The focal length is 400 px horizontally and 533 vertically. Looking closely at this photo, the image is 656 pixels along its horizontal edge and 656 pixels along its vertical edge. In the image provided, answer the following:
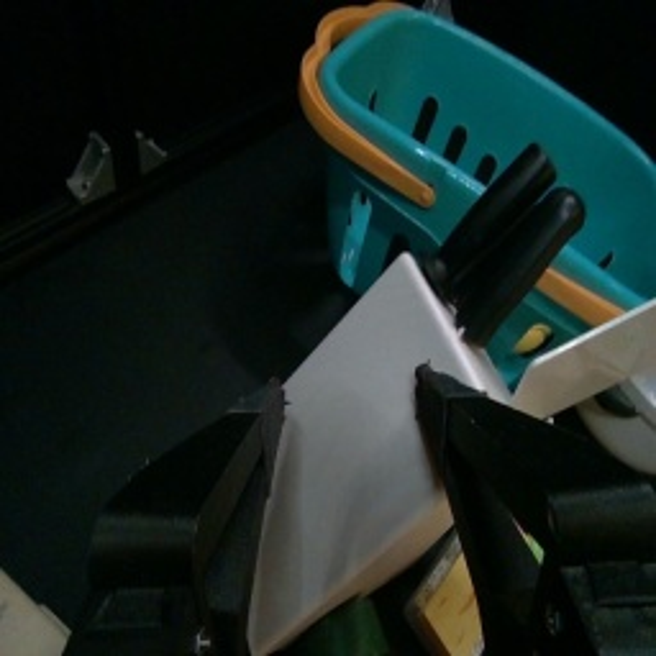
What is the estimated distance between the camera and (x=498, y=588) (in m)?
0.099

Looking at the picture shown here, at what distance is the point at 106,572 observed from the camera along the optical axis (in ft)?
0.230

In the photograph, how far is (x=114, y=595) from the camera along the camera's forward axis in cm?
7.0

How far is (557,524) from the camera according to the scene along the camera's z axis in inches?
2.71

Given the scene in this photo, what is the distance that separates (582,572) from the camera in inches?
2.71

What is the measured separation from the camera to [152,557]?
7.0 cm

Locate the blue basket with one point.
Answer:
(488, 131)

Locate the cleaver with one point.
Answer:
(385, 439)

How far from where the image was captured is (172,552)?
0.070 meters

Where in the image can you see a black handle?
(511,234)

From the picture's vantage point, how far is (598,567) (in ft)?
0.226
